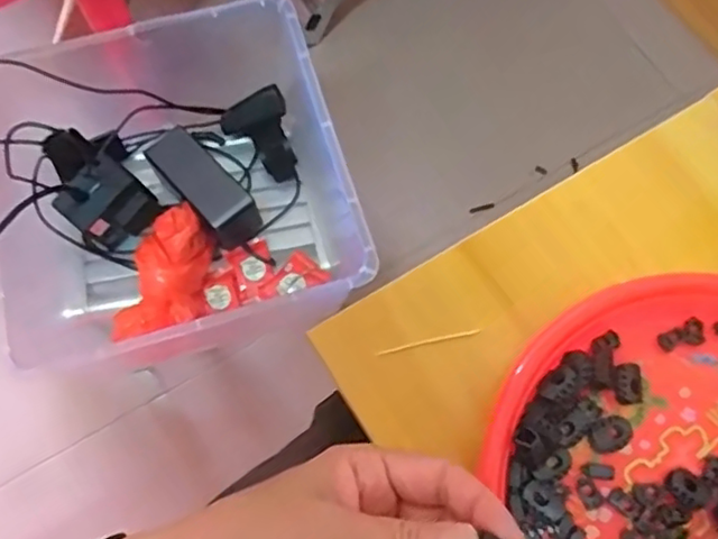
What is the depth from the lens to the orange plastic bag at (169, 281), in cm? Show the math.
Edge pixels: (186, 202), (143, 335)
Real size across the view: about 13.0 cm
Size in the image = sqrt((186 - 143)^2 + (335 - 202)^2) = 140 px
Focal length: about 690 px
Distance from the camera = focal length * real size / size in the image = 690 * 13.0 / 140 = 64.1 cm
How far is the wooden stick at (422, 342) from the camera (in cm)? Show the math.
Edge pixels: (376, 353), (480, 330)
Real size across the view: about 5.9 cm
Size in the image = sqrt((480 - 376)^2 + (353 - 330)^2) = 107 px
Distance from the camera = focal length * real size / size in the image = 690 * 5.9 / 107 = 38.0 cm
